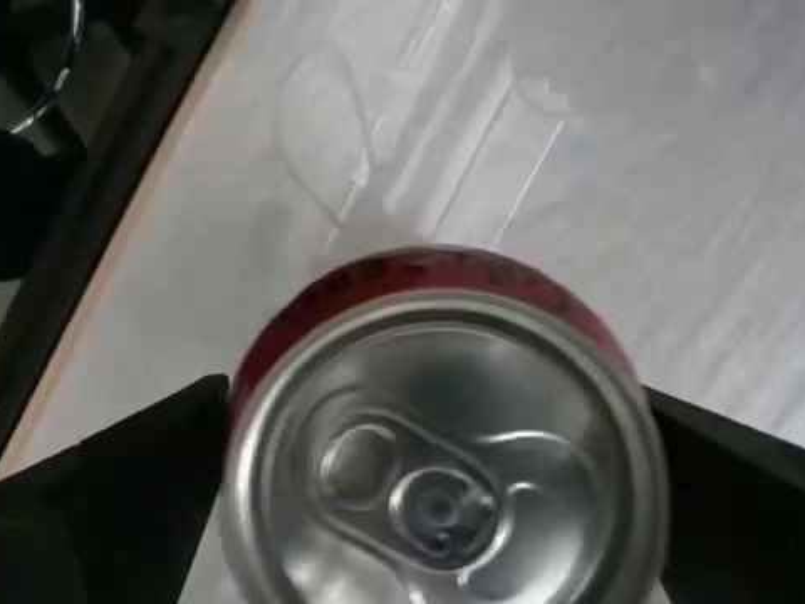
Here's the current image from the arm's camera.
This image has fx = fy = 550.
I want to know the distance between the gripper fingertips and the can.
Answer: About 0.031 m.
